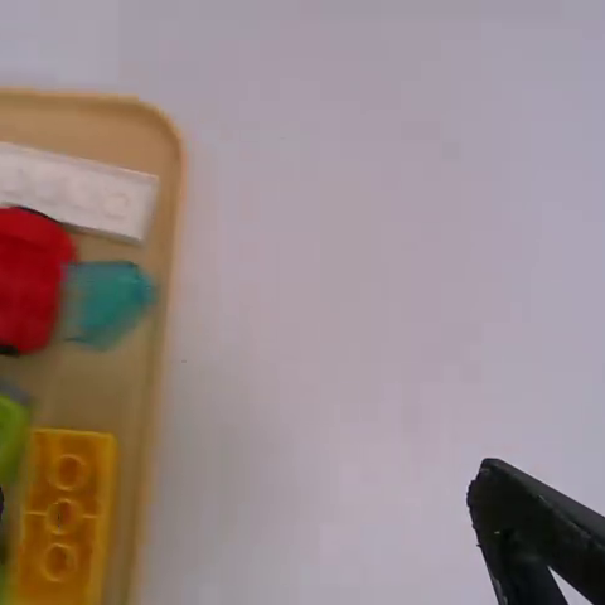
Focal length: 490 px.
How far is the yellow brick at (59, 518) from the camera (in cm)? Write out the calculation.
Actual size ≈ 3.4 cm
Endpoints: (22, 513), (109, 525)
Size in the image = √((109 - 22)² + (525 - 513)²) = 88 px
Distance from the camera = focal length × actual size / size in the image = 490 × 3.4 / 88 = 18.9 cm
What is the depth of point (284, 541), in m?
0.21
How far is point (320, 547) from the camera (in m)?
0.21
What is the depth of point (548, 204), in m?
0.25
